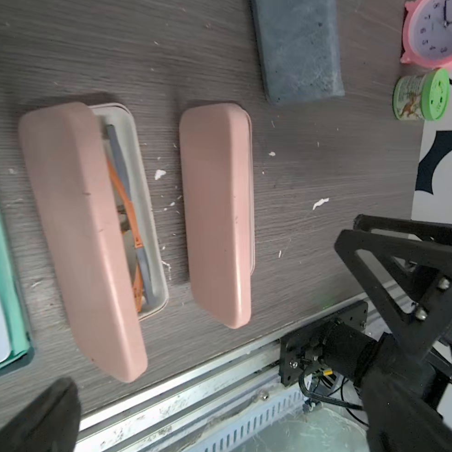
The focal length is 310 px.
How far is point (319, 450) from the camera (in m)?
0.504
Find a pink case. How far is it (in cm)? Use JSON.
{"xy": [216, 126], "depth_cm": 21.8}
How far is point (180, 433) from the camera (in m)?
0.327
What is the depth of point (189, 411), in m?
0.334
